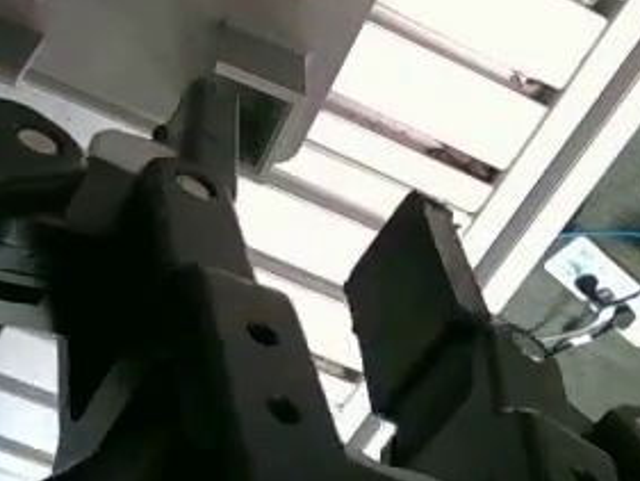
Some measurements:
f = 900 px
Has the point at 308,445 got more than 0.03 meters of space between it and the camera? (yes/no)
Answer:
yes
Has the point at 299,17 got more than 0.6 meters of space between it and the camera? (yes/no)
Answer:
no
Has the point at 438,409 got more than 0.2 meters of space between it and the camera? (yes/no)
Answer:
no
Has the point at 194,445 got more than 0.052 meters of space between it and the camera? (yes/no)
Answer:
yes
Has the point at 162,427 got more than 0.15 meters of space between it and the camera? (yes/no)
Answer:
no
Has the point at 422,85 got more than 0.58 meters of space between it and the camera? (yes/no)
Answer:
no
